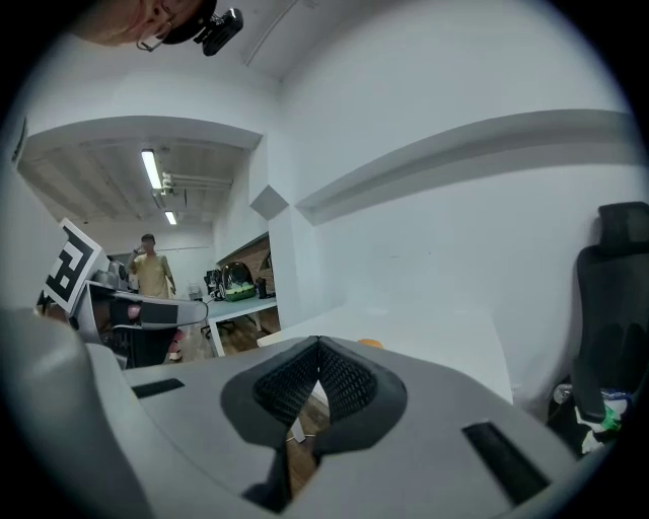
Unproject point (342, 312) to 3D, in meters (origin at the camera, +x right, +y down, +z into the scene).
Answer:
(0.101, 0.300, 0.829)

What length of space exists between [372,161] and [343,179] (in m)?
0.196

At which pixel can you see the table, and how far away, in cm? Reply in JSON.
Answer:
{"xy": [436, 340], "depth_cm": 41.7}

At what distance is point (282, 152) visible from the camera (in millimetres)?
1015

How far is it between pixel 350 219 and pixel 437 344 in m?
0.756

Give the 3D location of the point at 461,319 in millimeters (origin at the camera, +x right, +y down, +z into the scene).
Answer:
(562, 247, 477)

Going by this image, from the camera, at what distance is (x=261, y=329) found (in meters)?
2.265

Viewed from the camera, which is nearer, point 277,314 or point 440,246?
point 440,246

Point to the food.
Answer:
(371,344)

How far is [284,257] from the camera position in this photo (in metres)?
1.150

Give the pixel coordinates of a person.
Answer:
(152, 270)

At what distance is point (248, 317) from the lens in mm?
2816

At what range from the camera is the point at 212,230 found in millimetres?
4811

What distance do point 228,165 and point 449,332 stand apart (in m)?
3.603

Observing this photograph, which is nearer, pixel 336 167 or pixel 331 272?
pixel 336 167

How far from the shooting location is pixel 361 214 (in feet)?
2.770

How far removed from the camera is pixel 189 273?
421.5cm

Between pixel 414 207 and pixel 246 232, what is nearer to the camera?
pixel 414 207

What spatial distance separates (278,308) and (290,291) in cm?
31.8

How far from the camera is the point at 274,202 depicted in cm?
107.3
